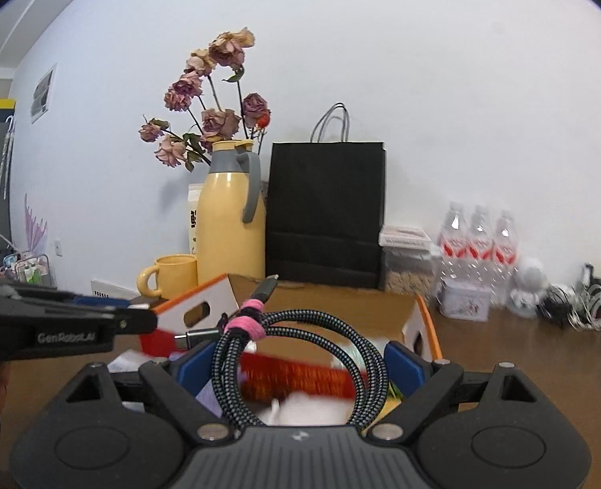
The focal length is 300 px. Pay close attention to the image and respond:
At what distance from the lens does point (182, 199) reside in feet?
2.89

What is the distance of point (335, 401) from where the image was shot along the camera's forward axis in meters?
0.22

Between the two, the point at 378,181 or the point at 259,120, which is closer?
the point at 259,120

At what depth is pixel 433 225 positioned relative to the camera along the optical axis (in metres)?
0.65

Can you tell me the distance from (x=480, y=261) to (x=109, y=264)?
130.8 cm

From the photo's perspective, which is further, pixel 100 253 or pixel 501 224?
pixel 100 253

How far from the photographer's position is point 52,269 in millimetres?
1313

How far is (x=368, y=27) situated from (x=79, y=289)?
1630 millimetres

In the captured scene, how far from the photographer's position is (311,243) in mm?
636

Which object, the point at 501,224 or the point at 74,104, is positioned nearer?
the point at 501,224

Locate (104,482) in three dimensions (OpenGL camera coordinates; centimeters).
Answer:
(-3.5, -4.0, -3.0)

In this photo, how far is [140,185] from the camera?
941 mm

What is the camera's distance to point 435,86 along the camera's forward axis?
58.6cm

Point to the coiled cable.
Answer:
(297, 358)

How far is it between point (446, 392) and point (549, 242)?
74.1 cm

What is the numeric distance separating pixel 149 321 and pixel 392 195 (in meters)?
0.63

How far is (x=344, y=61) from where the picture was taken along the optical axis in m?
0.65

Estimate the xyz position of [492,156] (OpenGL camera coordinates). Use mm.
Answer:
(446, 218, -567)
